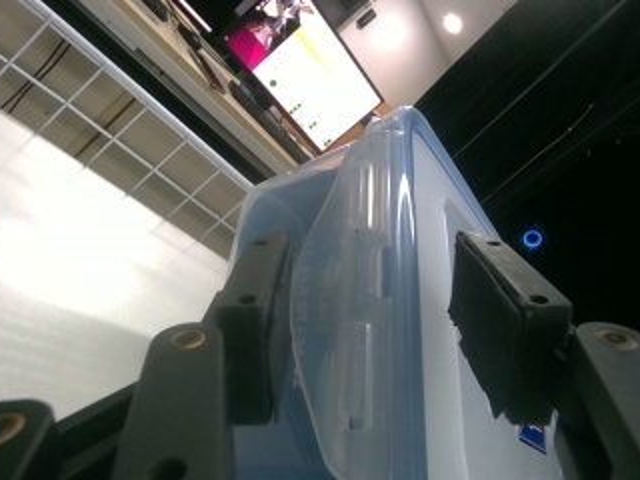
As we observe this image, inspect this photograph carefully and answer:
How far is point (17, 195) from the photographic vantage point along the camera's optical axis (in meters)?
0.172

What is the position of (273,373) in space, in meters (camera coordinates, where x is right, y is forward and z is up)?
(-0.009, 0.083, -0.026)

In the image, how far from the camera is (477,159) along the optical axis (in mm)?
1305

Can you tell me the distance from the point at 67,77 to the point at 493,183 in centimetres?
123.4

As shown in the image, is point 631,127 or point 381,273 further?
point 631,127

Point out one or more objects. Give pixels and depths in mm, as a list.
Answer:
- lit screen (307,69): 1578 mm

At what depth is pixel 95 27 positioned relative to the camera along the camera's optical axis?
2.582 feet

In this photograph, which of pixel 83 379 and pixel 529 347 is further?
pixel 83 379

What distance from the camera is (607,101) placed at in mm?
1258

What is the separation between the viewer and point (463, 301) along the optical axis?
0.101 meters

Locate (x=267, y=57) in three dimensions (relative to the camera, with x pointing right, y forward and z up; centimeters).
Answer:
(-18.5, 152.5, 64.2)

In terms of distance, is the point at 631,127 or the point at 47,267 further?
the point at 631,127

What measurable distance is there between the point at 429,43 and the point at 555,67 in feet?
9.023

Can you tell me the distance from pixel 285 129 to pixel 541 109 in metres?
0.894

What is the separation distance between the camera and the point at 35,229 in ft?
0.555

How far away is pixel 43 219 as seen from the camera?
17.6 centimetres

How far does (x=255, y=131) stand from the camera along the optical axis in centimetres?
141.3

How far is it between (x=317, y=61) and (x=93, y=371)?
158.2 centimetres
